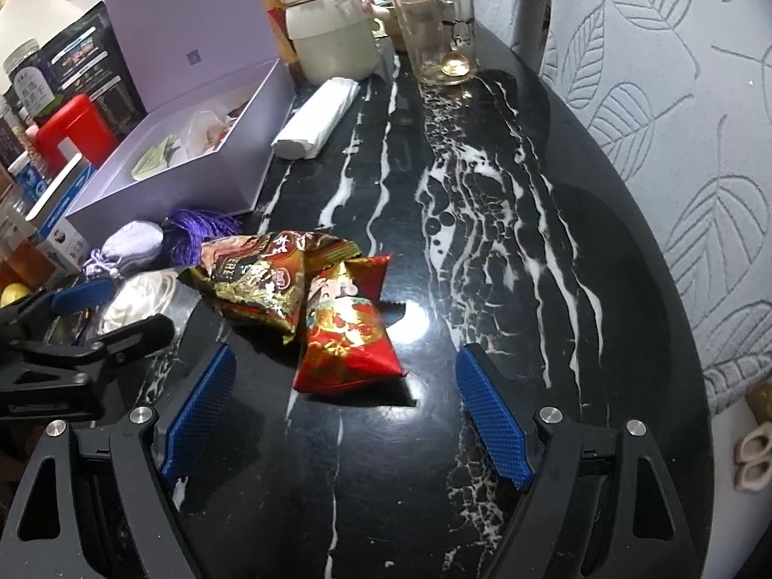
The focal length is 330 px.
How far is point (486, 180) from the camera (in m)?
0.20
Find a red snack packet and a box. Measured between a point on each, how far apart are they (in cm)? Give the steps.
Red snack packet: pixel (351, 352), depth ≈ 11.9 cm
Box: pixel (186, 14), depth ≈ 29.8 cm
Difference in the image plane ≈ 39.1 cm
Depth difference = 29.8 − 11.9 = 17.9 cm
Total distance = √(difference in the image plane² + depth difference²) = √(39.1² + 17.9²) = 43.0 cm
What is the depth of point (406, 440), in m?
0.12
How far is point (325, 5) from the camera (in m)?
0.28
